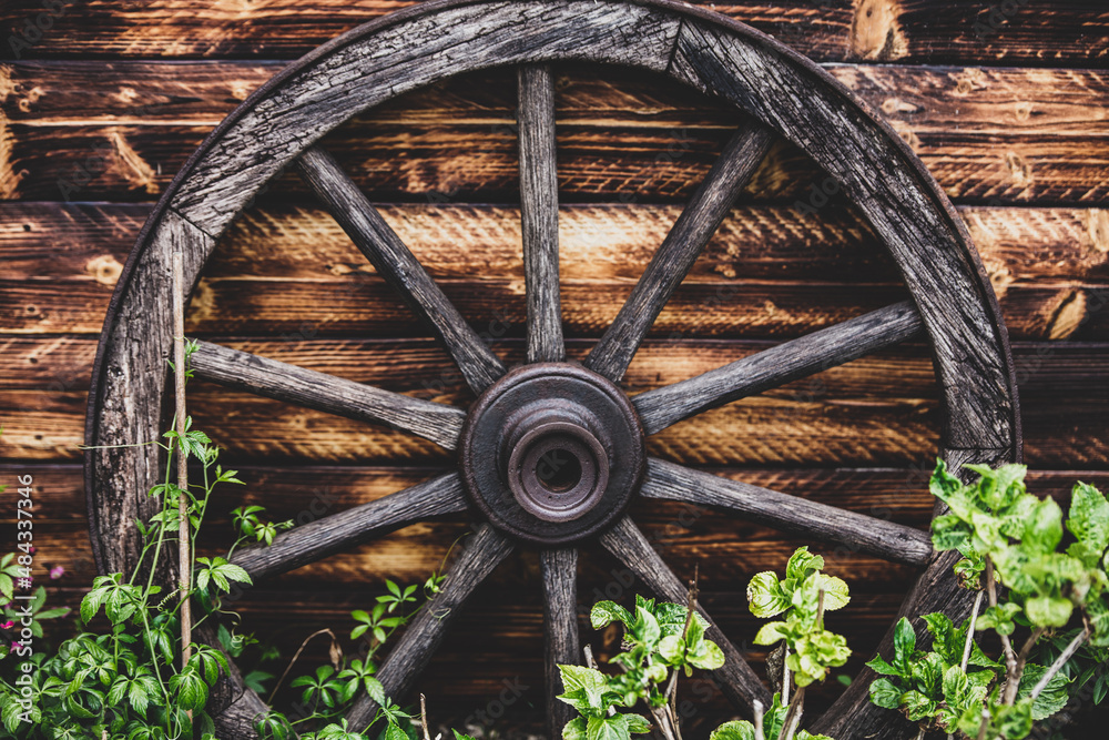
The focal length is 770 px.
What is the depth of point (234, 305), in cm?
89.2
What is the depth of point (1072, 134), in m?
0.889
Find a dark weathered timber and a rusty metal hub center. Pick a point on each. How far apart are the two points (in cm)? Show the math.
Dark weathered timber: pixel (884, 208), depth ≈ 78.5 cm
Rusty metal hub center: pixel (552, 452), depth ≈ 80.2 cm
Difference in the image plane ≈ 42.3 cm
Depth difference = 80.2 - 78.5 = 1.7 cm
Total distance = √(difference in the image plane² + depth difference²) = √(42.3² + 1.7²) = 42.3 cm
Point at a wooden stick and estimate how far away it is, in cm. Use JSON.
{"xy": [180, 452], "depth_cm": 74.4}
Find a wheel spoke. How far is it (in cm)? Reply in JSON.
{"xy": [540, 212], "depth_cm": 78.1}
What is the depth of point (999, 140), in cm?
88.7
